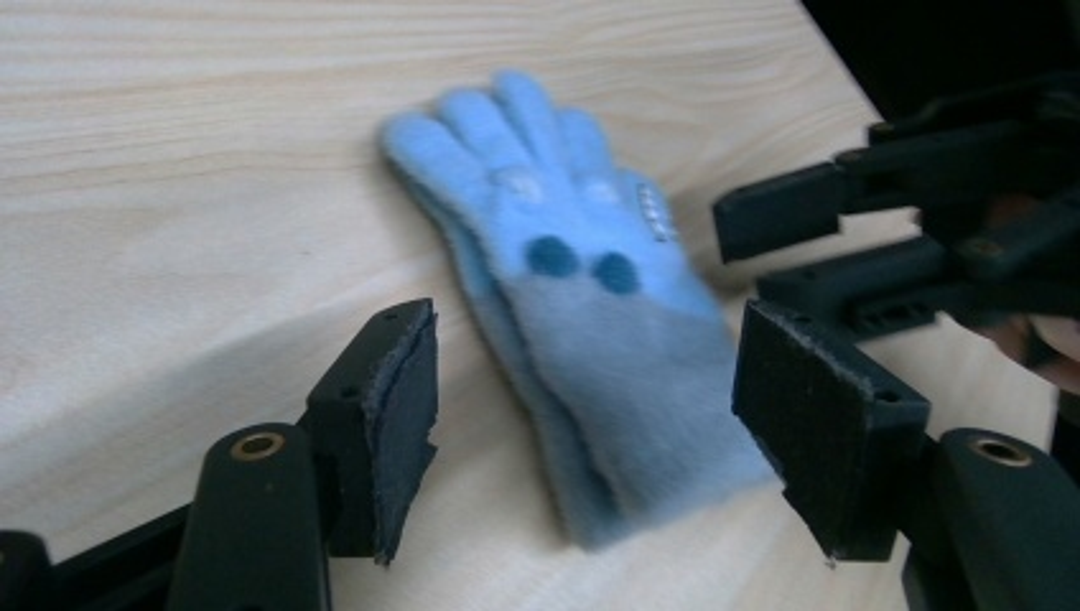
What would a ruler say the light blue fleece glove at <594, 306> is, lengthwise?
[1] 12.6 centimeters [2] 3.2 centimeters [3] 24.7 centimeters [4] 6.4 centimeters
[1] 12.6 centimeters

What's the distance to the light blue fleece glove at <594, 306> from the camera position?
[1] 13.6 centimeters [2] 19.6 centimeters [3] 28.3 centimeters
[1] 13.6 centimeters

